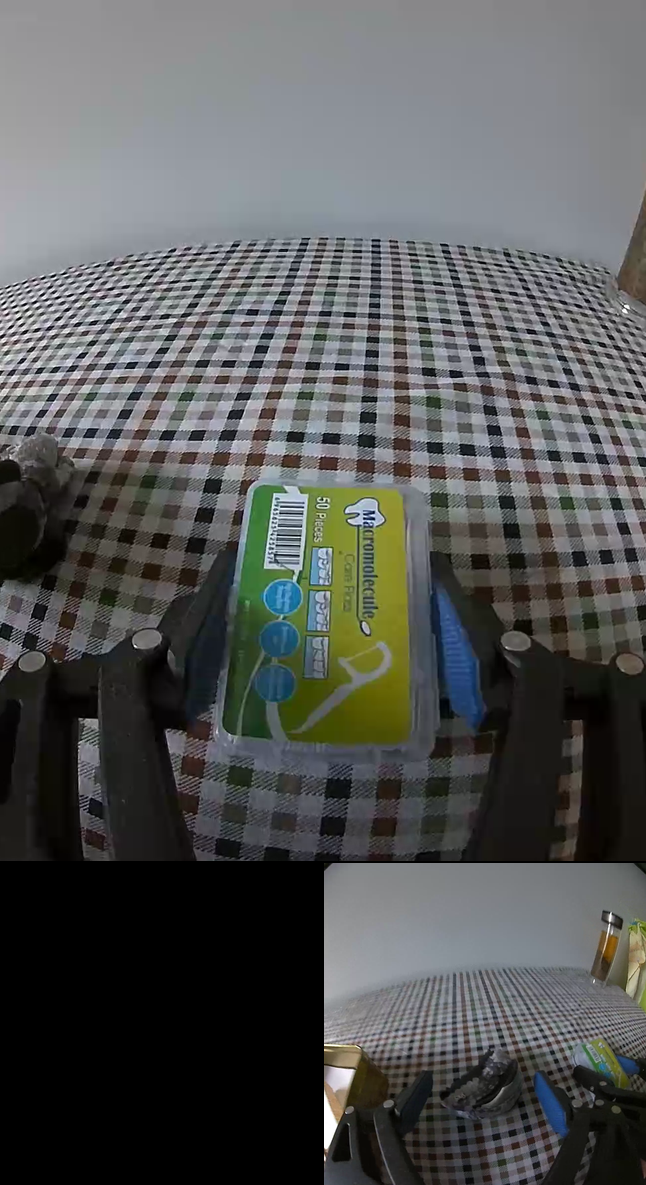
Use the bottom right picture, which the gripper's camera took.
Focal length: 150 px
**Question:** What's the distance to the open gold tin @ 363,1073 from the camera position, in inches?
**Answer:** 3.5 inches.

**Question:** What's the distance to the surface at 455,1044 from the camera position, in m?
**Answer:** 0.171 meters.

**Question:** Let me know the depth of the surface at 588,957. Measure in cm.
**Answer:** 36.5 centimeters.

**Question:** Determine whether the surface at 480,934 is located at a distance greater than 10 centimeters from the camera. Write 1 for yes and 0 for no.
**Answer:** 1

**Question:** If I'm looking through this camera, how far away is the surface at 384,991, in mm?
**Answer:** 272 millimeters.

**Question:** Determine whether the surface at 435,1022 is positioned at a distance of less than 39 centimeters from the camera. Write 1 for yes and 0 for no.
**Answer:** 1

